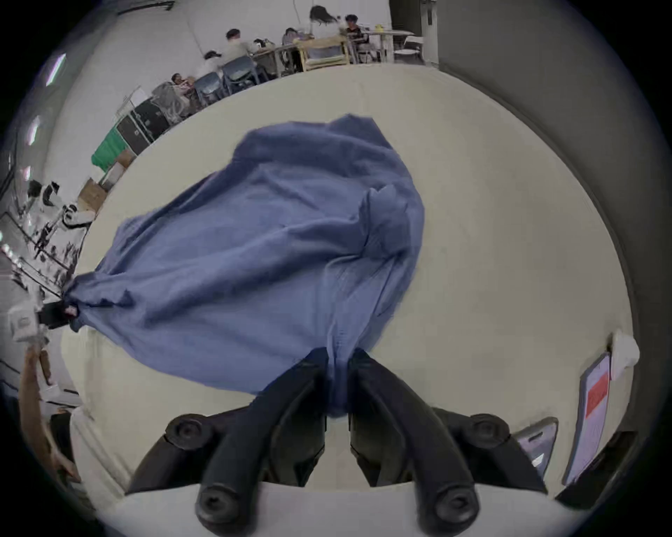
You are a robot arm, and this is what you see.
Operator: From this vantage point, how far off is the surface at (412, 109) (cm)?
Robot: 31.0
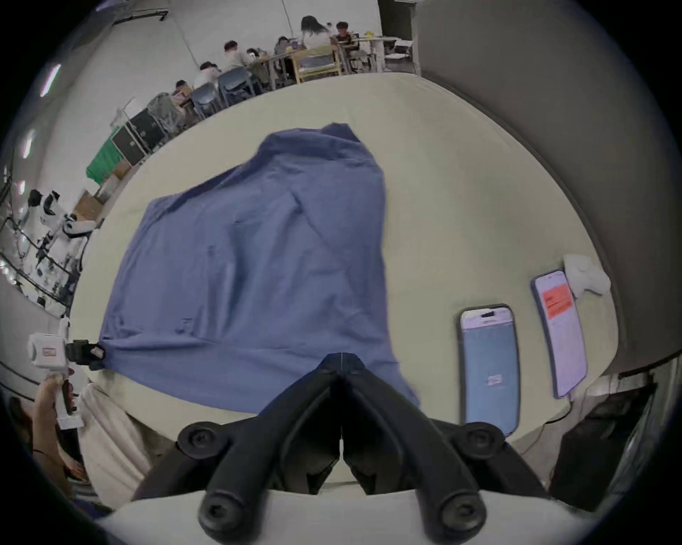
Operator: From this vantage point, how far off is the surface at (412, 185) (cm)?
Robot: 28.0
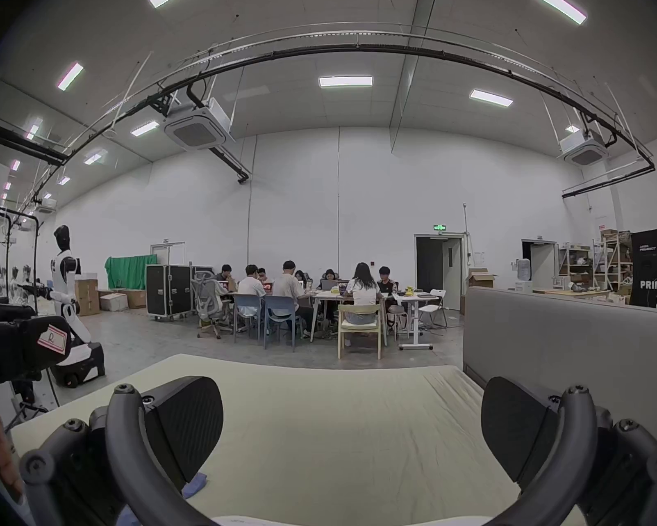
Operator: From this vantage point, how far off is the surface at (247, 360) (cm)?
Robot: 270.0
